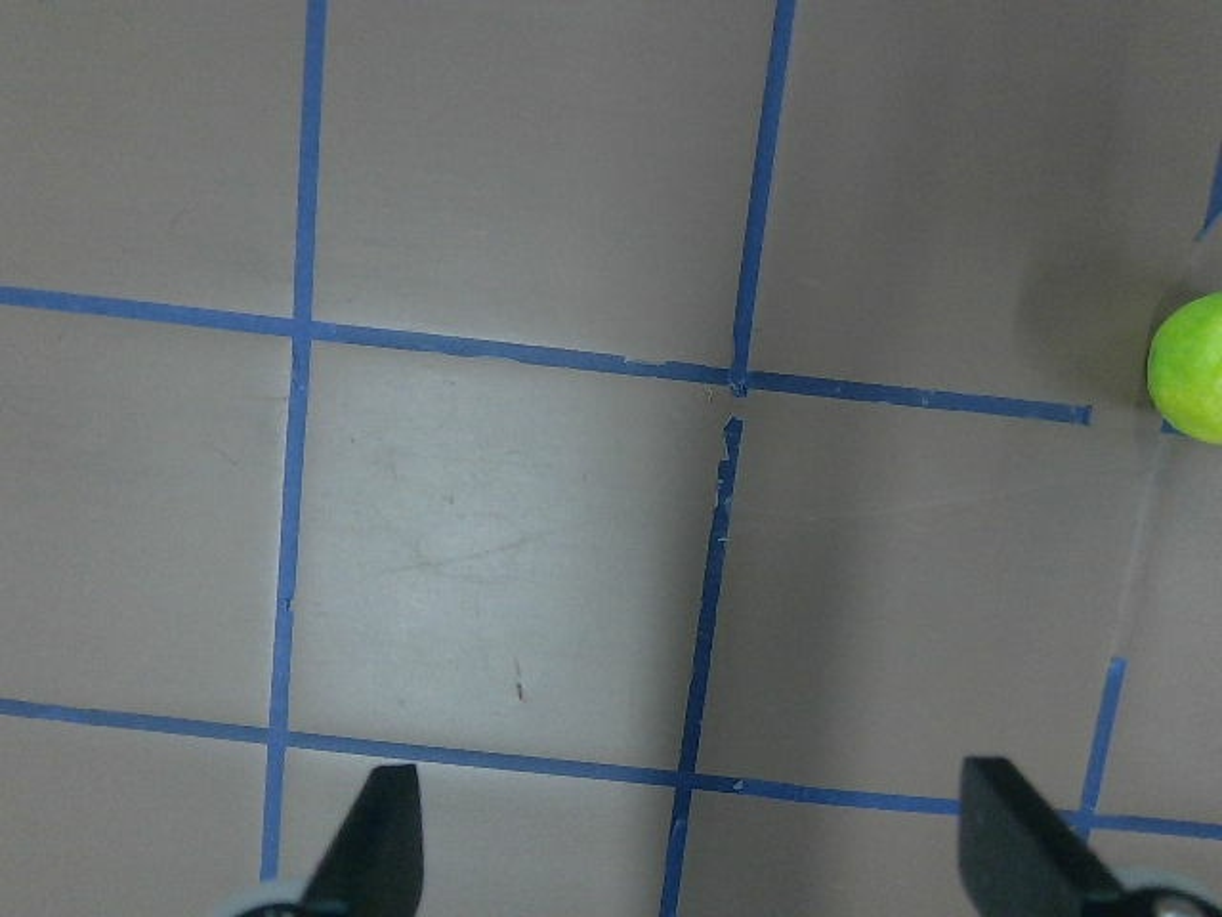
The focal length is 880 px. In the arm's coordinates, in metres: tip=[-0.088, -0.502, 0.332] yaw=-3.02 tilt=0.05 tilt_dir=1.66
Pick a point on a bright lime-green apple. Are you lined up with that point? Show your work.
Bright lime-green apple: at (1186, 352)
Spot straight below the gripper: (639, 471)
Error right in the image: about 0.272 m
Error up in the image: about 0.066 m
Image right, in the arm's axes = (cos(yaw), sin(yaw)) = (cos(-3.02), sin(-3.02)) = (-0.993, -0.121)
Image up, in the arm's axes = (-sin(yaw), cos(yaw)) = (0.121, -0.993)
Move = error right * image right + error up * image up = 0.272 * (-0.993, -0.121) + 0.066 * (0.121, -0.993) = (-0.262, -0.098) m
Goal = tip + move = (-0.088, -0.502) + (-0.262, -0.098) = (-0.350, -0.600) m
Length of the move = sqrt((-0.262)^2 + (-0.098)^2) = 0.280 m
Lined up (within 0.02 m)? 0.280 >= 0.02, so no
